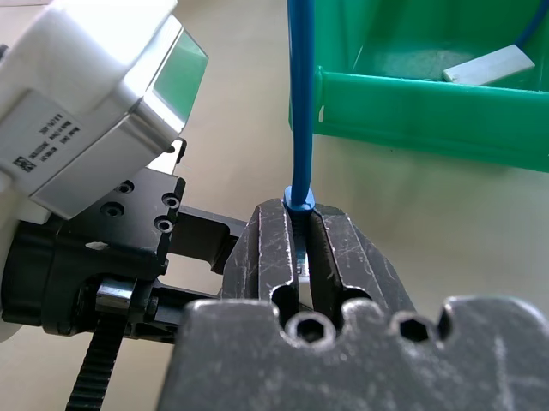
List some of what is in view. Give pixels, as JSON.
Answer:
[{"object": "floppy blue cable", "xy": [300, 103]}]

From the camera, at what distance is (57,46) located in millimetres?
57

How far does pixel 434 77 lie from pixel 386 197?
0.280ft

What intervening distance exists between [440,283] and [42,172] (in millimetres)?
138

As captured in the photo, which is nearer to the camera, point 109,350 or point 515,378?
point 515,378

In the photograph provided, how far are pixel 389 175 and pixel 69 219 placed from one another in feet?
0.44

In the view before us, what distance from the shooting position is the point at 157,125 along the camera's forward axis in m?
0.07

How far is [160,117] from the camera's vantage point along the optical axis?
67mm

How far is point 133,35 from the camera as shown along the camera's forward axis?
0.210ft

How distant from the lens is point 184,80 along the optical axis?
0.07 metres

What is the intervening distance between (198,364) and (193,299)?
6.0cm

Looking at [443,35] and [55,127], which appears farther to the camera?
[443,35]

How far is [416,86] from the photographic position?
0.13m

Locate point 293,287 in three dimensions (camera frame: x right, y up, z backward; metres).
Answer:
(0.004, -0.016, -0.065)

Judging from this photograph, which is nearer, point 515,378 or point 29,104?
point 515,378

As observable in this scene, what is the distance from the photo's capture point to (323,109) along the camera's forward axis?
0.530 ft

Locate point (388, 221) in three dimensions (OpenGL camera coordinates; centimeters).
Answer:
(5.3, -0.8, -15.3)

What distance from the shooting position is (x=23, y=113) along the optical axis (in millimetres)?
62
